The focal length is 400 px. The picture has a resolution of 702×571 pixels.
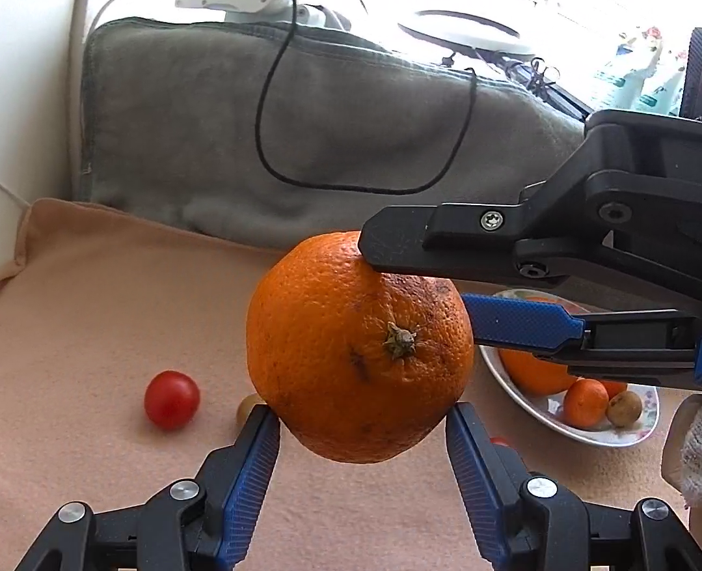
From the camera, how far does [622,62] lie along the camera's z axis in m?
0.41

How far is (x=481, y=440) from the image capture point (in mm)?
94

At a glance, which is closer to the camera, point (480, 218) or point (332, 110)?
point (480, 218)

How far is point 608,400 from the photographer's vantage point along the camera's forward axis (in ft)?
0.81

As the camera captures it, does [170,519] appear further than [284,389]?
No

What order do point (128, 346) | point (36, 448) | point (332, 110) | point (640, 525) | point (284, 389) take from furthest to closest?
point (332, 110)
point (128, 346)
point (36, 448)
point (284, 389)
point (640, 525)

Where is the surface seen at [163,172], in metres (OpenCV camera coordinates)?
(-0.169, -0.104, 0.323)

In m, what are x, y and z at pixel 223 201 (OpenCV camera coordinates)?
(-0.113, -0.075, 0.337)

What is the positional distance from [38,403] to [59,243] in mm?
167

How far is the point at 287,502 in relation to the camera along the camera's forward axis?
0.589 ft

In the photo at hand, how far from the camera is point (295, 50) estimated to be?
0.837 feet

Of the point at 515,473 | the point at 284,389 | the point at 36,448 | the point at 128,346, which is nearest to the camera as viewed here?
the point at 515,473

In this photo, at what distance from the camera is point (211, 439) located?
0.20 metres

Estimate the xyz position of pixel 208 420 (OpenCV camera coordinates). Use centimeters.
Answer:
(-8.2, 7.6, 21.0)

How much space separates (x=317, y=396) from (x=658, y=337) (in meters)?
0.12

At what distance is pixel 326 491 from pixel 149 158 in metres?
0.30

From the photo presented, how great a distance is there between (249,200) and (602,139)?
1.010 ft

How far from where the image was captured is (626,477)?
8.65 inches

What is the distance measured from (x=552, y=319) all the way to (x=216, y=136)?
286mm

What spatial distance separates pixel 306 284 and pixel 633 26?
0.62m

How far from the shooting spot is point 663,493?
207mm

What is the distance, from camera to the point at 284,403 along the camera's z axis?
11.0cm

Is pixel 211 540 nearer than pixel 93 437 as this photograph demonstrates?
Yes
